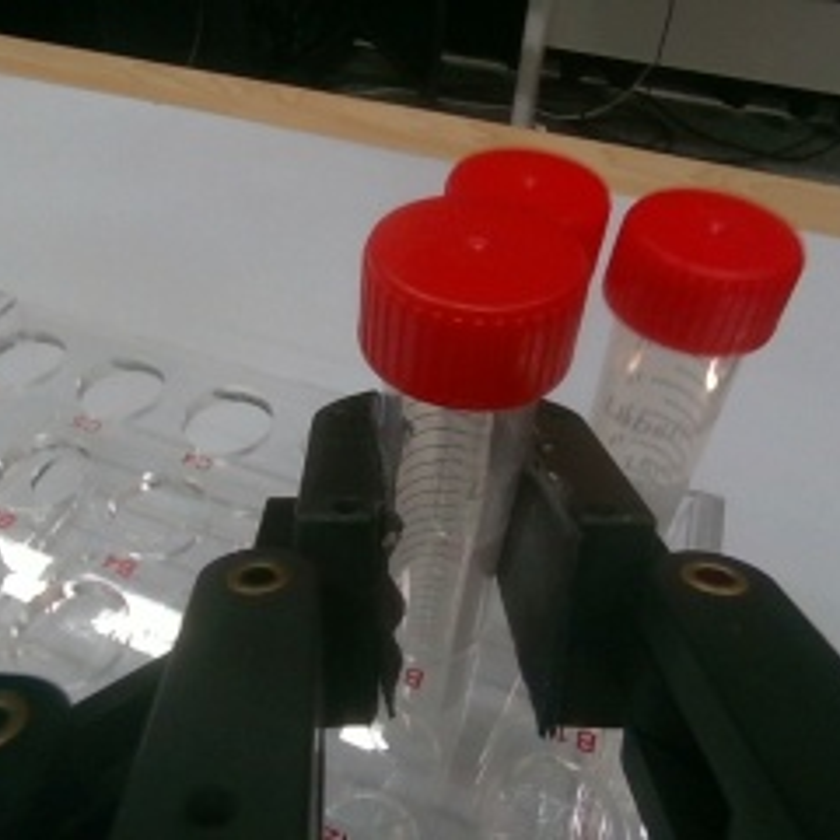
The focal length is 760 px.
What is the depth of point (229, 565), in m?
0.074
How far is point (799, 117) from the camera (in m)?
1.842
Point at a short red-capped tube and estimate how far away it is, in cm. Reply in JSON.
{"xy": [705, 267], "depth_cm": 8.3}
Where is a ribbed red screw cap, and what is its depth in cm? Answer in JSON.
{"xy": [530, 180], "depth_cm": 8.0}
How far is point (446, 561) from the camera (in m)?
0.085
